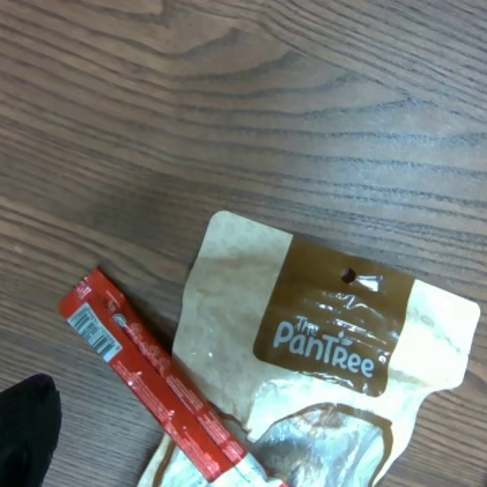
1. distance gripper fingertips→the brown-and-cream pouch at pixel (319, 340)?
5.0 inches
